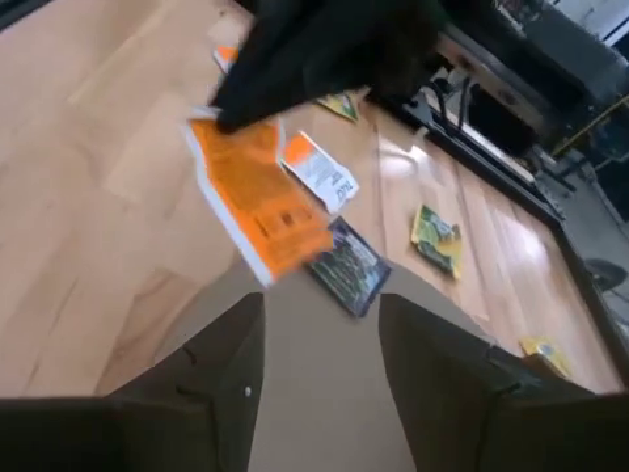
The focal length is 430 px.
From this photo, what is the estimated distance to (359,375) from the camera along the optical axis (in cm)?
28.3

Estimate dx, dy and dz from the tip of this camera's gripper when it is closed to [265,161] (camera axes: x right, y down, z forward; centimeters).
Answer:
(-2.3, -4.8, 5.5)

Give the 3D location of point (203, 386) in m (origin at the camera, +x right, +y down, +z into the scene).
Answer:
(-0.016, 0.021, 0.059)

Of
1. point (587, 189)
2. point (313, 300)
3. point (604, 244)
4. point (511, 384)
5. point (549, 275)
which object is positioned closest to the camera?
point (511, 384)

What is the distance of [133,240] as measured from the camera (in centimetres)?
23.8

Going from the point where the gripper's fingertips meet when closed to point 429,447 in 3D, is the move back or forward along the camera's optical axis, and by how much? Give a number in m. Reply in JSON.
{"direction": "back", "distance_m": 0.028}

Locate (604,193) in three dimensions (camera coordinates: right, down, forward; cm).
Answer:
(324.3, -47.7, 494.0)

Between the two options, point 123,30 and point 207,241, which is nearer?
point 207,241

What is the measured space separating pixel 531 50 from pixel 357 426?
0.706 ft

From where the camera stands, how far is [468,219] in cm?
55.3

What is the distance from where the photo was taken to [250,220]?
14.8 centimetres

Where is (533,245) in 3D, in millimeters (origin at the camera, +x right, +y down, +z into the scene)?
(321, 14, 642)

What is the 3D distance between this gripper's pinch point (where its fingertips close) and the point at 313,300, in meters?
0.189

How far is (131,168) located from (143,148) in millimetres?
23

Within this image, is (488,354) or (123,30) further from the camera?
(123,30)

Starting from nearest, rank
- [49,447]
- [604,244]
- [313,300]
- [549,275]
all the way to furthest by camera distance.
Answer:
[49,447], [313,300], [549,275], [604,244]

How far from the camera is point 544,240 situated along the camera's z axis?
68.7 cm

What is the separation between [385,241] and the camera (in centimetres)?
40.1

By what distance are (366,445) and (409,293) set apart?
0.151m

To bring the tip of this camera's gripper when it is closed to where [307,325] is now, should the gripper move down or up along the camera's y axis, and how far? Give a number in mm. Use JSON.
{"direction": "down", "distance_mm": 40}

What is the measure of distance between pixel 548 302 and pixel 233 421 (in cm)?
57.7

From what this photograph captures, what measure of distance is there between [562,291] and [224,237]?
518 millimetres

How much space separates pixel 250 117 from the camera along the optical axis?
0.506 ft

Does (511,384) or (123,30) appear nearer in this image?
(511,384)

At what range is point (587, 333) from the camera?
1.862 ft

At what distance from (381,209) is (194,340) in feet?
1.220

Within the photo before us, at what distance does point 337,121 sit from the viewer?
49.2 cm
